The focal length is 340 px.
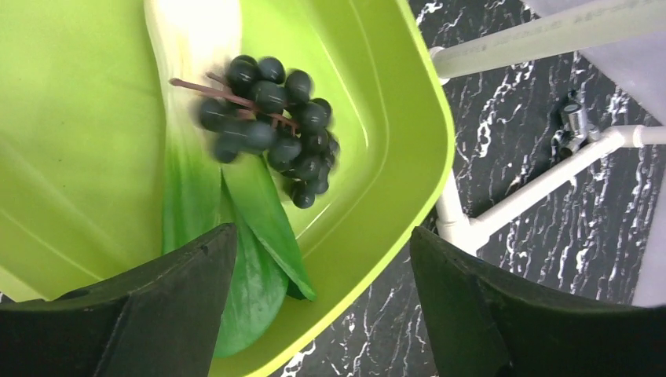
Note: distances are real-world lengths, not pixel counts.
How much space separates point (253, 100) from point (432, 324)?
0.508ft

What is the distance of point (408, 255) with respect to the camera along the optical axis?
37.2cm

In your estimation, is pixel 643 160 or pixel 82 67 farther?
pixel 643 160

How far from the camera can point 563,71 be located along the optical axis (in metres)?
0.471

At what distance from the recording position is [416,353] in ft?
1.294

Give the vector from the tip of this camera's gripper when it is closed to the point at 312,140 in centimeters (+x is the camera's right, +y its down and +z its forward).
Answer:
(-0.7, -5.1, 7.2)

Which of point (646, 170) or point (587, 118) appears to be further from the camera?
point (646, 170)

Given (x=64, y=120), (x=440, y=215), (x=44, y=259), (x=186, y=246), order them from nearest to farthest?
(x=186, y=246)
(x=44, y=259)
(x=64, y=120)
(x=440, y=215)

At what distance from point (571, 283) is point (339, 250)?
48.0 cm

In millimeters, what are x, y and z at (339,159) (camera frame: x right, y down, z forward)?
(12, -30, 314)

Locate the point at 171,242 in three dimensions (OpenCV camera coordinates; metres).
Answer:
(-0.090, 0.029, 0.197)

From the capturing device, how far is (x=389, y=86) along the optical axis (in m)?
0.286

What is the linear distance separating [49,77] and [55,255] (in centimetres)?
11.2

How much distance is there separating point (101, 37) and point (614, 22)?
309mm

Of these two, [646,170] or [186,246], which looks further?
[646,170]

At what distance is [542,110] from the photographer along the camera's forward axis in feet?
1.501

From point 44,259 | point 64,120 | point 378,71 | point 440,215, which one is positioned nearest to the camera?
point 44,259

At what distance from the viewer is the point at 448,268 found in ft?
0.339

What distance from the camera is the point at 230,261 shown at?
143mm

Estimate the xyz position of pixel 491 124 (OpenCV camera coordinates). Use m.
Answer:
(0.200, -0.082, 0.412)

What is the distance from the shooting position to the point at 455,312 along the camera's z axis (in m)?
0.098

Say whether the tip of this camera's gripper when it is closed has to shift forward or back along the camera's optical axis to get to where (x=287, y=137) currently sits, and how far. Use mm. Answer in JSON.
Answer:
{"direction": "forward", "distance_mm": 63}

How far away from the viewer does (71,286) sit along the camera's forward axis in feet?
0.593

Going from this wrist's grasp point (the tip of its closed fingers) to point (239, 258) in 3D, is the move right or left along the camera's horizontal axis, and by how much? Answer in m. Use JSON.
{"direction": "left", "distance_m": 0.048}

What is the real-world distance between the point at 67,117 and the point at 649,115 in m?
0.852

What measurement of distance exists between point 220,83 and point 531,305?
20.1 cm

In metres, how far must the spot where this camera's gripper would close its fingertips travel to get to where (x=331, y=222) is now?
0.157
